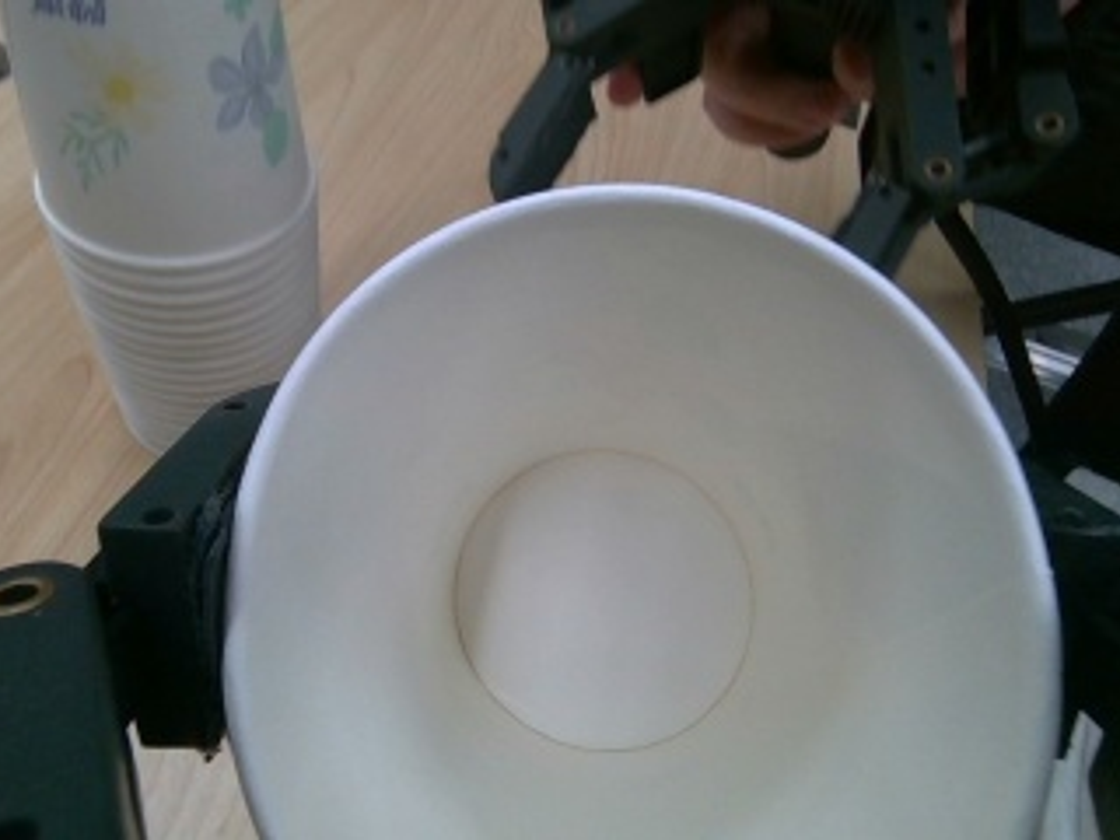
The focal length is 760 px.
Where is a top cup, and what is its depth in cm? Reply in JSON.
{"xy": [152, 78], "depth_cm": 15.7}
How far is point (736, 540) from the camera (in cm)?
11.2
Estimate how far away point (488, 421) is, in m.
0.10
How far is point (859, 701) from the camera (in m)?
0.08
